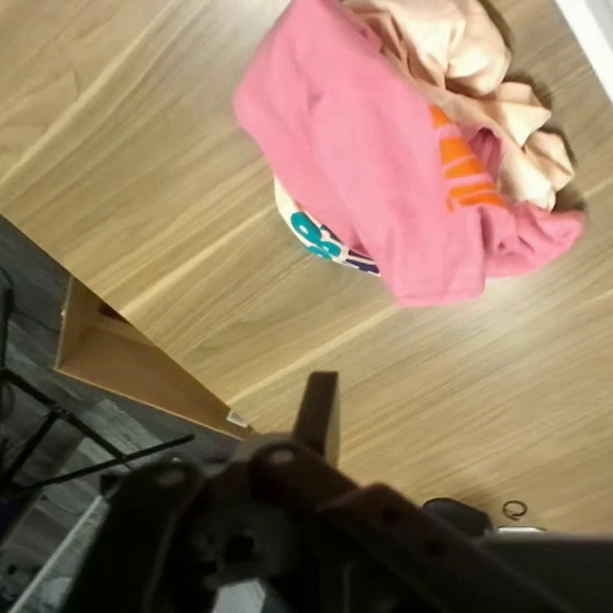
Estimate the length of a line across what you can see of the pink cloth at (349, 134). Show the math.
Physical size ≈ 27.5 cm
Opposite edges: (256, 52), (509, 275)
Size in pixels = √((509 - 256)² + (275 - 52)²) = 337 px
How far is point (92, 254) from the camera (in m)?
0.662
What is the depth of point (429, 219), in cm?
47.9
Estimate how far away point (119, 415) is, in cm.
199.0
